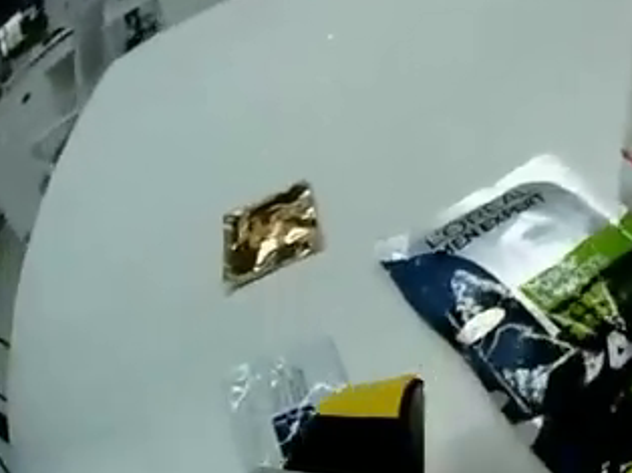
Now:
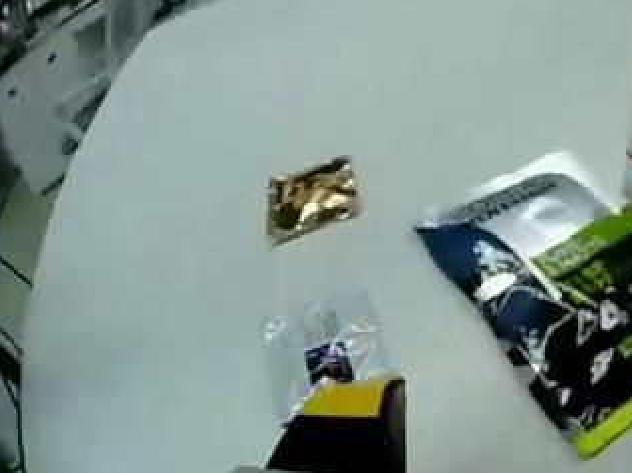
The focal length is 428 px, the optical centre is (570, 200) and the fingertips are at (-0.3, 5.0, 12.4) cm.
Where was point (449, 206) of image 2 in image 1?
[422, 230]
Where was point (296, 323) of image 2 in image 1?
[262, 384]
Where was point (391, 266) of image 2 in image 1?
[358, 309]
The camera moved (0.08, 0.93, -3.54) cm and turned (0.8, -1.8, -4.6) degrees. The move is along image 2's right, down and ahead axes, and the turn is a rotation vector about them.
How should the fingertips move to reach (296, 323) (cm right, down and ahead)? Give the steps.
Same point in image 1: (262, 384)
Lens distortion: too large to triangulate
Estimated depth ~ 17.6 cm
Right of the camera ~ -13.7 cm
Down from the camera ~ 6.2 cm
From the fingertips = (right, down, depth) - fingertips = (-13.7, 6.2, 17.6) - (-0.3, 5.0, 12.4) = (-13.4, 1.2, 5.2) cm
Is that point where the fingertips would close? no
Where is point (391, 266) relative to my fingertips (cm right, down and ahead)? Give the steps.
Same point in image 1: (358, 309)
Lens distortion: too large to triangulate
Estimated depth ~ 21.1 cm
Right of the camera ~ -9.5 cm
Down from the camera ~ 3.5 cm
From the fingertips = (right, down, depth) - fingertips = (-9.5, 3.5, 21.1) - (-0.3, 5.0, 12.4) = (-9.2, -1.5, 8.7) cm
Is that point where the fingertips would close? no
